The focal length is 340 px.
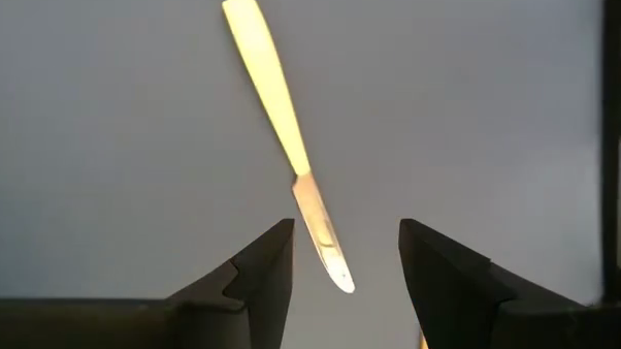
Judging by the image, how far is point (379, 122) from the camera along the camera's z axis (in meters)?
0.244

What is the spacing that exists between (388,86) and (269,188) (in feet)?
0.370

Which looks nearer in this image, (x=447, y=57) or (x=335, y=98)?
(x=335, y=98)

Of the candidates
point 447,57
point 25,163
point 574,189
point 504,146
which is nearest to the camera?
point 25,163

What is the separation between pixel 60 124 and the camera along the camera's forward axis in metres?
0.167

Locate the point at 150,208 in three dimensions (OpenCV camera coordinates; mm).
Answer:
(-92, 19, 192)

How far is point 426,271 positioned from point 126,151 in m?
0.165

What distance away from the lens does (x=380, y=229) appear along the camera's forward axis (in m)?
0.265

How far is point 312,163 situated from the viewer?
0.228m

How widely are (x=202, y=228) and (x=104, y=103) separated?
0.087 m

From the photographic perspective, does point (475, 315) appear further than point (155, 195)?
No

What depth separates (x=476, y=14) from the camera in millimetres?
262

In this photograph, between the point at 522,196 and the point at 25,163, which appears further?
the point at 522,196

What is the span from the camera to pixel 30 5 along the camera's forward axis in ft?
0.503

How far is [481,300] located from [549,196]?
1.209 ft

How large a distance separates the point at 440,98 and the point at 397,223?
4.17 inches

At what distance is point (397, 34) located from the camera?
0.236 m

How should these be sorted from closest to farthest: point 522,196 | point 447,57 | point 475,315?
point 475,315, point 447,57, point 522,196

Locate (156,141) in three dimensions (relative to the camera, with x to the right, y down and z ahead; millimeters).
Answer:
(-86, -18, 186)

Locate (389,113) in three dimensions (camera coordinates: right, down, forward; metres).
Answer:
(0.058, -0.045, 0.246)

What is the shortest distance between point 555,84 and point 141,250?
385 mm

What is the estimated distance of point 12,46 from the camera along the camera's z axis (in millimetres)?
154

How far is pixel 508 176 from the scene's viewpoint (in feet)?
1.042
